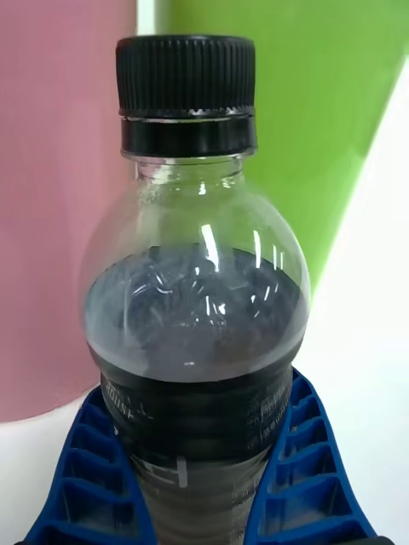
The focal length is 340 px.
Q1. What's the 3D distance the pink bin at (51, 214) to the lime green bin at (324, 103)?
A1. About 14.3 cm, straight-line.

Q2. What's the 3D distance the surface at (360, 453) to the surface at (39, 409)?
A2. About 18.9 cm, straight-line.

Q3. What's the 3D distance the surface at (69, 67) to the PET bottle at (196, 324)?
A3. About 10.1 cm, straight-line.

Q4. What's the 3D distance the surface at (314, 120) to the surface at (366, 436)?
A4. About 18.8 cm, straight-line.

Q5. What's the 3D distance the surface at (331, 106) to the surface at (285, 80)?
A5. About 2.8 cm, straight-line.

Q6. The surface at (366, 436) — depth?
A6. It's roughly 20.4 cm from the lens.

